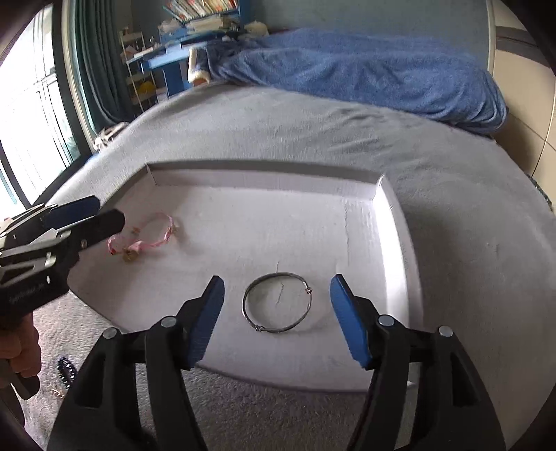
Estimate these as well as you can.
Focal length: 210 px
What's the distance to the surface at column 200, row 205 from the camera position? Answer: 22.6 centimetres
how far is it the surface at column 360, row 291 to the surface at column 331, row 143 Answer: 26.7 centimetres
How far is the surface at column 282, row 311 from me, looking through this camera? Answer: 14.2 centimetres
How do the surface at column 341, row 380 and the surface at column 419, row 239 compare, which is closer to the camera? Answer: The surface at column 341, row 380
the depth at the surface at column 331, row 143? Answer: 33.3 centimetres
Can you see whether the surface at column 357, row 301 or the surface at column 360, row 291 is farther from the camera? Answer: The surface at column 360, row 291
